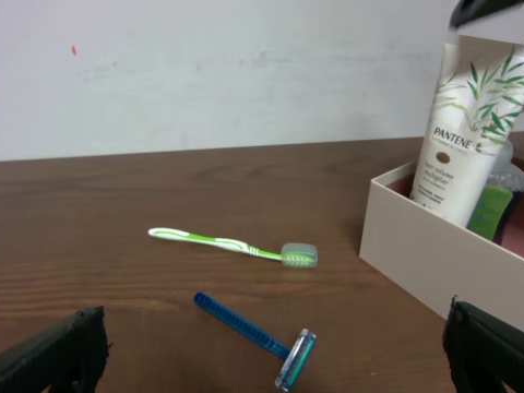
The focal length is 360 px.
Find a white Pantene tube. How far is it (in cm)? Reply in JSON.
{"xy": [490, 69], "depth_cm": 23.9}
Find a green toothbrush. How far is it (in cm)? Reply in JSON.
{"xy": [299, 254], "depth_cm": 35.5}
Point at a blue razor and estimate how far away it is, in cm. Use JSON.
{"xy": [294, 355], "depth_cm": 25.9}
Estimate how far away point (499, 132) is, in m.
0.241
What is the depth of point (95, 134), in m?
0.575
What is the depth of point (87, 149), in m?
0.585
